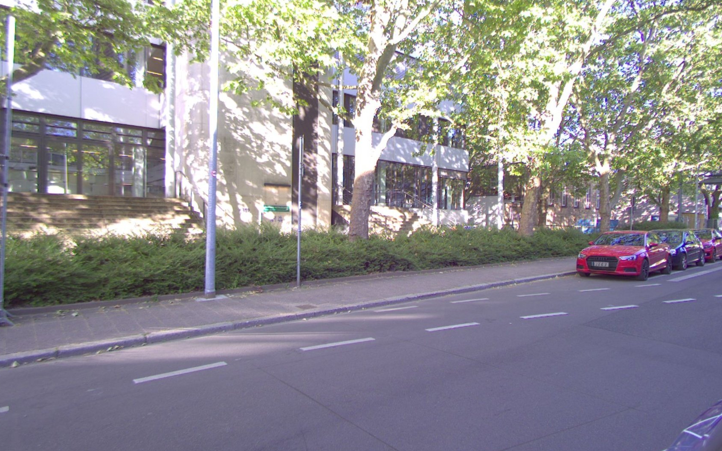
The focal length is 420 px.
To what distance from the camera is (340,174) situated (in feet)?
70.3

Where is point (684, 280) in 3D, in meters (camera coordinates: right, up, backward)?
(8.85, -1.45, -11.69)

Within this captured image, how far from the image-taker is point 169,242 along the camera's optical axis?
29.9ft

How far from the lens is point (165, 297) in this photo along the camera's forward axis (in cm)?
763

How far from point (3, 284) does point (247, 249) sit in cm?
419

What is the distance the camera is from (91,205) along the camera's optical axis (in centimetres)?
1378

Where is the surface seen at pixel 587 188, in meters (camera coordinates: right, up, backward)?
(24.61, 3.85, -46.22)

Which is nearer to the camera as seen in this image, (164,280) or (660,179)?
(164,280)

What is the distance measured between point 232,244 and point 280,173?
8.50 m

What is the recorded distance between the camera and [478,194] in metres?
44.6

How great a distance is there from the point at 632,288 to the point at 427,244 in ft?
17.7

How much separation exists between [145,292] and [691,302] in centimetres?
1035

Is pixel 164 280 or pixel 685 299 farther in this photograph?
pixel 685 299

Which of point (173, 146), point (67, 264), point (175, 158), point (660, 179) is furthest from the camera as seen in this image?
point (660, 179)

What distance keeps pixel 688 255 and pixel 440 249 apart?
9625mm

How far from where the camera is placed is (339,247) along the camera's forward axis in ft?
35.7

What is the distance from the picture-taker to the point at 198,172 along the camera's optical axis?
647 inches

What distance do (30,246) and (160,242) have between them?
7.52 ft

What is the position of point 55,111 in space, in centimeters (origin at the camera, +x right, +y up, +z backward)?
(-1231, 442, -1690)

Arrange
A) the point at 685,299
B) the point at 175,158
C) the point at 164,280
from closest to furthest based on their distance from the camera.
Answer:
1. the point at 164,280
2. the point at 685,299
3. the point at 175,158

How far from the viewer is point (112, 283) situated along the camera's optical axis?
23.7ft

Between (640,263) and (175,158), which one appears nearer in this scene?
(640,263)

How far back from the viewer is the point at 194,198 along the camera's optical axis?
16490 millimetres
